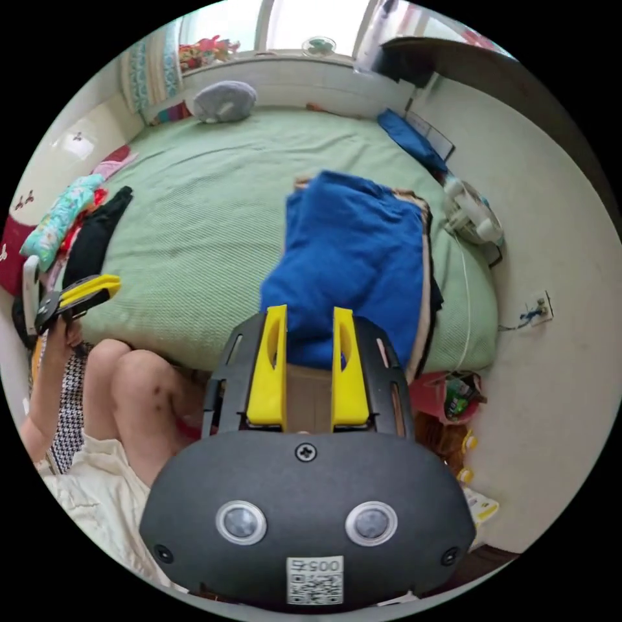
The point at (x=413, y=205) lies at roughly 27.8 centimetres from the camera.
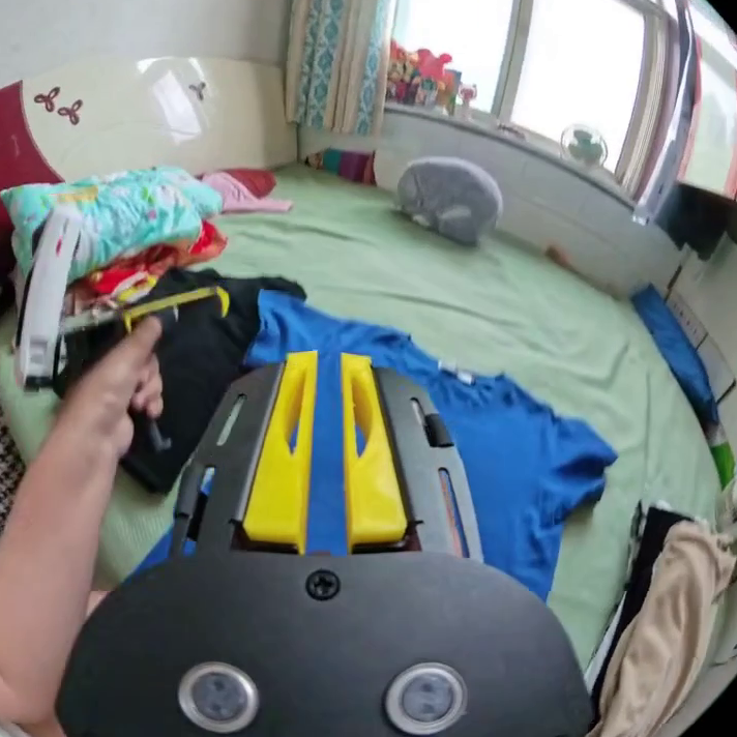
The point at (x=90, y=262) lies at roughly 38.7 centimetres from the camera.
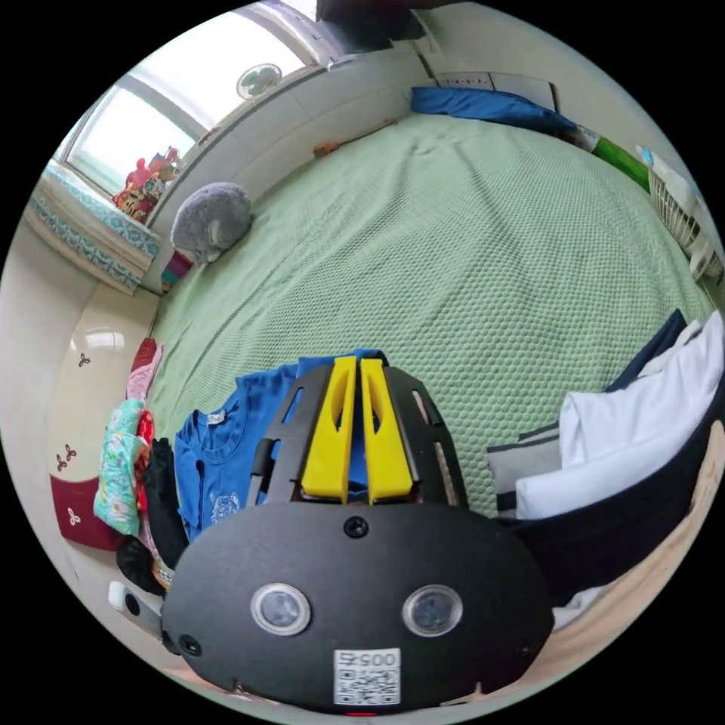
The point at (x=273, y=402) lies at roughly 27.8 centimetres from the camera.
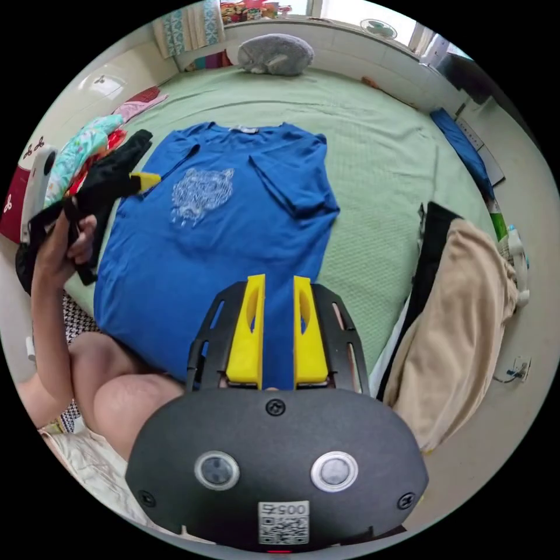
The point at (x=277, y=182) lies at roughly 25.0 centimetres from the camera.
